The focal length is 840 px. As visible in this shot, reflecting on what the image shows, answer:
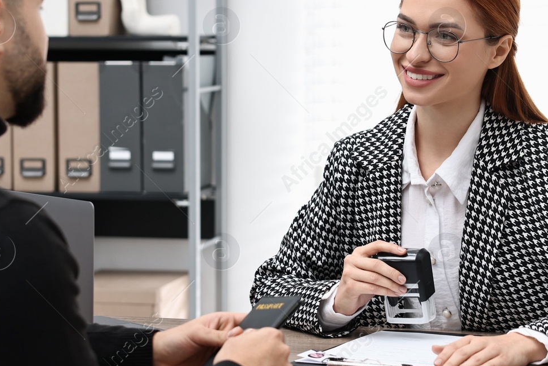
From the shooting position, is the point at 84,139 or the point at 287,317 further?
the point at 84,139

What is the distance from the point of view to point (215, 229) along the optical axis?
10.3 feet

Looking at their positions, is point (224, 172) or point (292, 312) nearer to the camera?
point (292, 312)

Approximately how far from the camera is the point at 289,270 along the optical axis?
1640mm

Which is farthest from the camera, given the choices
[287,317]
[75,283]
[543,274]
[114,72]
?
[114,72]

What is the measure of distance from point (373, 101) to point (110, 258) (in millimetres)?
1187

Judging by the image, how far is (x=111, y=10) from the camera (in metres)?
2.88

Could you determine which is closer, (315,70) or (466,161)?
(466,161)

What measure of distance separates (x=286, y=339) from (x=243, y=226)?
1707 millimetres

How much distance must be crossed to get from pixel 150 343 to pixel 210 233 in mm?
1953

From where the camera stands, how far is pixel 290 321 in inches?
59.0

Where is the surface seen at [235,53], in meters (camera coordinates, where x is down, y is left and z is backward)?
(-0.47, 0.14, -3.07)

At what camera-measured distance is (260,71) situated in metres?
3.05

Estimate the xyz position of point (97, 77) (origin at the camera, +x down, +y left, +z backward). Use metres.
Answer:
(-0.35, 0.59, -2.86)

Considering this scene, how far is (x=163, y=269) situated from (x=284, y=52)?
95 cm

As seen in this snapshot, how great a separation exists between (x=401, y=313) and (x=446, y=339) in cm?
9

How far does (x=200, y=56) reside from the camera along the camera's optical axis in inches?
120

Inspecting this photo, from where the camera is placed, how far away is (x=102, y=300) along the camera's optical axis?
2.94m

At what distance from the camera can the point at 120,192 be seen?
292 cm

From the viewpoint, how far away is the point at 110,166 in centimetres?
292

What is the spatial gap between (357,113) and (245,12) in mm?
549

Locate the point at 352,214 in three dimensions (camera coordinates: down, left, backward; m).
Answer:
(0.06, -0.16, -1.69)

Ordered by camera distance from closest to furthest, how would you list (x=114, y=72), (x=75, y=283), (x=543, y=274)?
(x=75, y=283), (x=543, y=274), (x=114, y=72)
